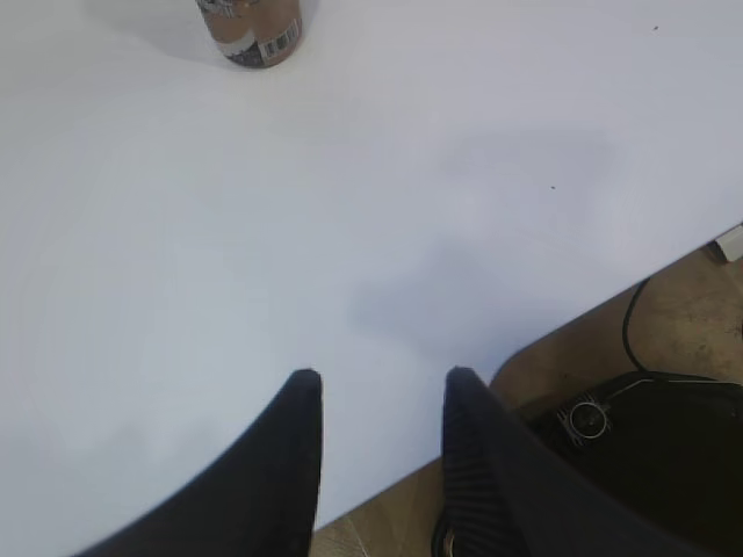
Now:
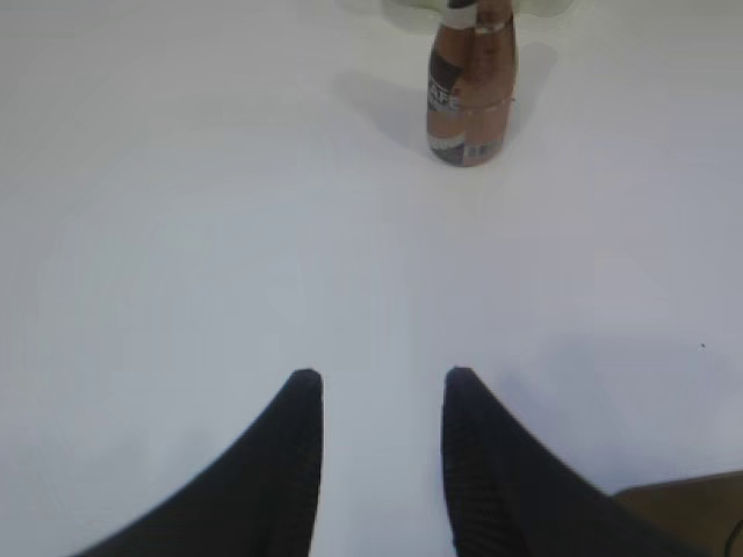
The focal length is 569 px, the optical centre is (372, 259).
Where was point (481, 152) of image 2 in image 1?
[280, 46]
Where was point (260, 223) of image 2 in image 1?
[55, 206]
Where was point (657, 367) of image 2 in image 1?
[515, 226]
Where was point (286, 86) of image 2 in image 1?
[27, 25]
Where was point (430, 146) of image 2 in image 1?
[221, 53]
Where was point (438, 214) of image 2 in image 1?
[256, 132]
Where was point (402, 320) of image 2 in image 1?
[253, 265]
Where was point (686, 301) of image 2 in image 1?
[527, 148]
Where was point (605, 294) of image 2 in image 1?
[449, 167]
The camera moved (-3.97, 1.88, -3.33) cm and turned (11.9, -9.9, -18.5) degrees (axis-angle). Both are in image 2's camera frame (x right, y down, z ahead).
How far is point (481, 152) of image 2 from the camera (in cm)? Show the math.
Match in image 1: (280, 46)
Lens distortion: small
Corrected for the turn = (280, 46) rotated by (-11.9, 9.9, 18.5) degrees = (430, 170)
Disparity in x = 430 - 481 = -51 px
Pixels from centre = 430 - 372 = 58 px
Depth = (focal length * move right - pixels from centre * move ahead) / disparity = (569 * (-3.97) - 58 * (-3.33)) / (-51) = (-2258.93 - (-193.14)) / (-51) = -2065.79 / (-51) = 40.5 cm
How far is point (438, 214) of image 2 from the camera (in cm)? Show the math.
Match in image 1: (256, 132)
Lens distortion: small
Corrected for the turn = (256, 132) rotated by (-11.9, 9.9, 18.5) degrees = (382, 238)
Disparity in x = 382 - 438 = -56 px
Pixels from centre = 382 - 372 = 10 px
Depth = (focal length * move right - pixels from centre * move ahead) / disparity = (569 * (-3.97) - 10 * (-3.33)) / (-56) = (-2258.93 - (-33.3)) / (-56) = -2225.63 / (-56) = 39.7 cm
